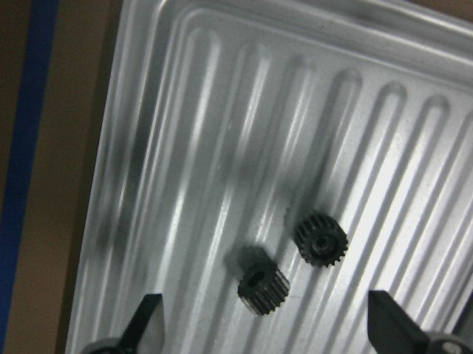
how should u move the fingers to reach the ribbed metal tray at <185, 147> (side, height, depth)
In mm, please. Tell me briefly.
That's 34 millimetres to the left, 71 millimetres up and 6 millimetres back.
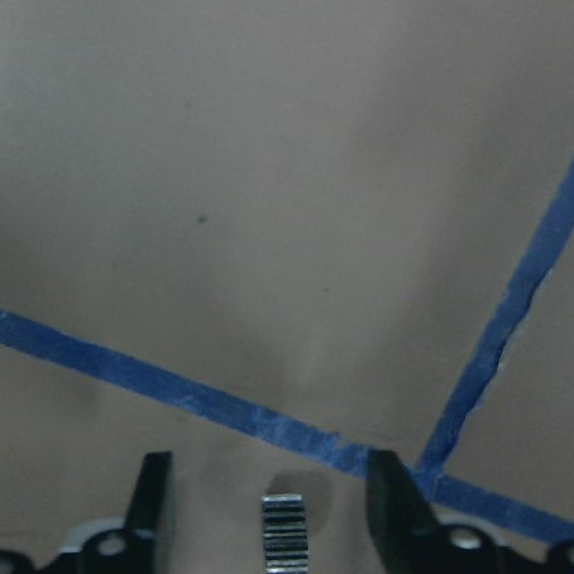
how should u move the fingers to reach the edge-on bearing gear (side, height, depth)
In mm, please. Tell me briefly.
That's 6 millimetres to the right, 25 millimetres down and 18 millimetres forward.
